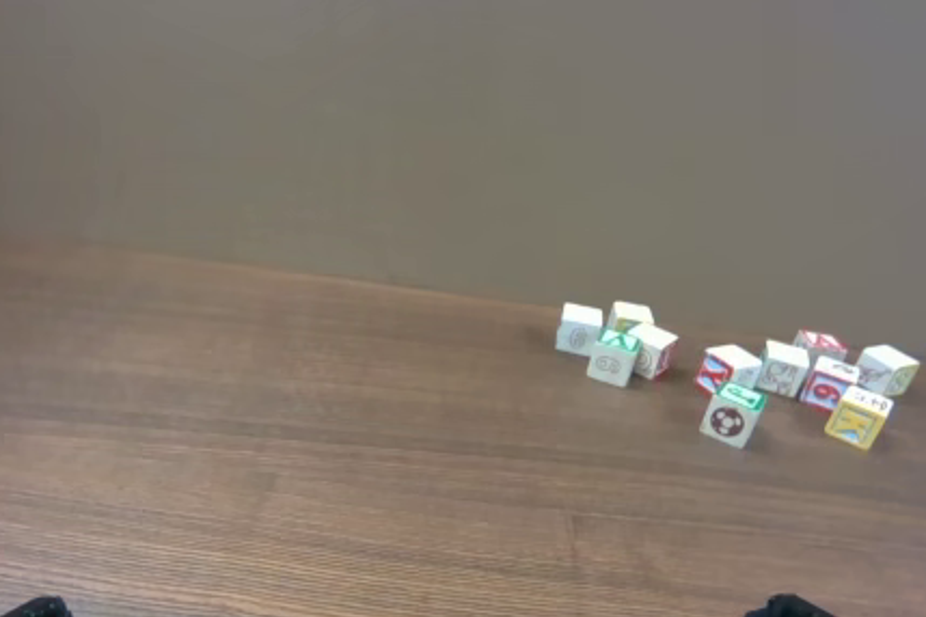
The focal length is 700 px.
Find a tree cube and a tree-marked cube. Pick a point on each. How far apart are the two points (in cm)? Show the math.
Tree cube: at (786, 367), depth ≈ 52.0 cm
Tree-marked cube: at (858, 419), depth ≈ 48.1 cm
Gap across the image ≈ 4.7 cm
Depth gap = 52.0 - 48.1 = 3.9 cm
Total distance = √(gap across the image² + depth gap²) = √(4.7² + 3.9²) = 6.1 cm
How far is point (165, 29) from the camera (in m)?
0.537
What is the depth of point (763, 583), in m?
0.359
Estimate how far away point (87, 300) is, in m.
0.525
